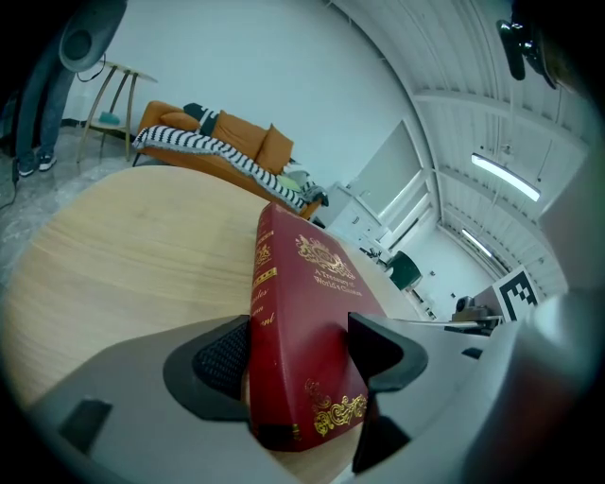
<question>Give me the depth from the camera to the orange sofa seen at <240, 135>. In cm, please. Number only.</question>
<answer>111.7</answer>
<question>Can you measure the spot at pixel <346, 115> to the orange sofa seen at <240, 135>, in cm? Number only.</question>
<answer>136.5</answer>
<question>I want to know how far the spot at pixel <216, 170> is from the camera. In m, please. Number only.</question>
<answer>0.888</answer>
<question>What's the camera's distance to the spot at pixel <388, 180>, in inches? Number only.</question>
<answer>93.0</answer>
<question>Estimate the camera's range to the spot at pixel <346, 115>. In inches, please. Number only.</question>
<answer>56.9</answer>
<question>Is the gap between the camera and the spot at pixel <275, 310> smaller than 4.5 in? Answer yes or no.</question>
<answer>Yes</answer>
